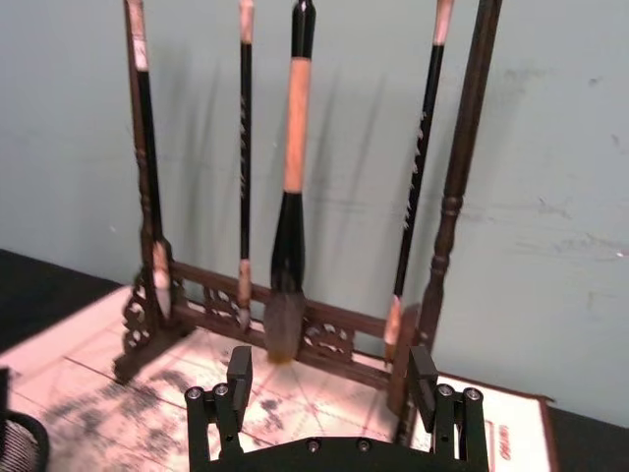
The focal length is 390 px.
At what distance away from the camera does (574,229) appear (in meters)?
0.322

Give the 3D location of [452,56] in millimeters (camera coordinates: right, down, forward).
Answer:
(113, -149, 315)

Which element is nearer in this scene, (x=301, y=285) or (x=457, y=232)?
(x=301, y=285)

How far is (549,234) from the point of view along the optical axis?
13.02 inches

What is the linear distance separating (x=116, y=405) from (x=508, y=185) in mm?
394

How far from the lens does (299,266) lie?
284 mm

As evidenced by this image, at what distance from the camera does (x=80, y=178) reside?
52.2 centimetres

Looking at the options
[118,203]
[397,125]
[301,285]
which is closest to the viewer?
[301,285]

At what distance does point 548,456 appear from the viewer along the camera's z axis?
304mm

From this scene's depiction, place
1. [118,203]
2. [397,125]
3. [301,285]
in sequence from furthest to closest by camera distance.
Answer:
[118,203] → [397,125] → [301,285]

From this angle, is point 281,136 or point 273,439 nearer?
point 273,439

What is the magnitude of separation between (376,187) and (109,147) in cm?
35.5

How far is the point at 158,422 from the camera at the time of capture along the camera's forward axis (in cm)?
32.4

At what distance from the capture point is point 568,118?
299mm

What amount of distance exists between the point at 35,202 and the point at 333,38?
494 mm

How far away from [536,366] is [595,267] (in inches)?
4.41

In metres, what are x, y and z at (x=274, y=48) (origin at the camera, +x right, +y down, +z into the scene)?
(-0.039, -0.183, 0.373)

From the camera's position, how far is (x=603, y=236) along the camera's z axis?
1.036ft

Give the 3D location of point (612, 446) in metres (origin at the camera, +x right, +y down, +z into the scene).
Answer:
(0.245, 0.173, 0.316)

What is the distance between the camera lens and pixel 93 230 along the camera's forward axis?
538 mm

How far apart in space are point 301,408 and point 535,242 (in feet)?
0.834

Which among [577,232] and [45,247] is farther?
[45,247]

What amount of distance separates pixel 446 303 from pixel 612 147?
19.0cm
